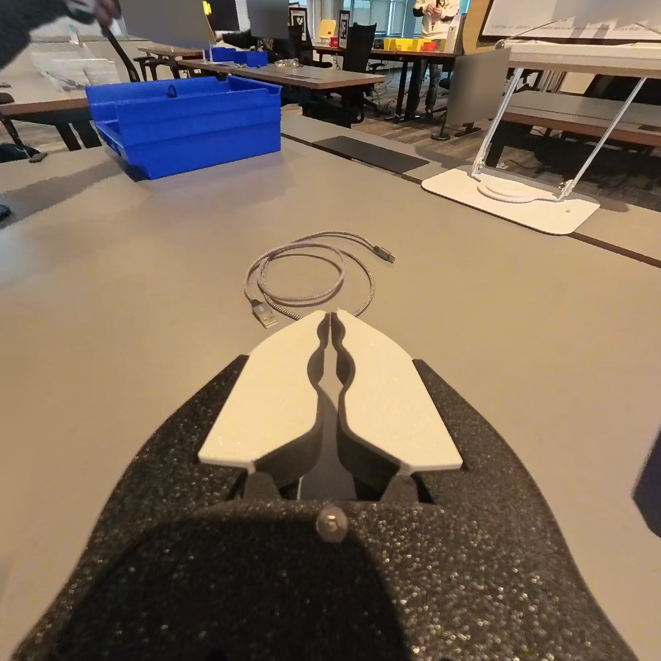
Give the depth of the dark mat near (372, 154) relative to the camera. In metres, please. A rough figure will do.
0.57m
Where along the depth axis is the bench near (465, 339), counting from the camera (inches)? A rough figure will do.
9in
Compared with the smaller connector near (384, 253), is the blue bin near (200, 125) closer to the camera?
no
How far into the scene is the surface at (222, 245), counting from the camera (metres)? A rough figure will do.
0.33m
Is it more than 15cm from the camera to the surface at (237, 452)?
no
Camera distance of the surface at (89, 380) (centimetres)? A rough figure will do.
20cm
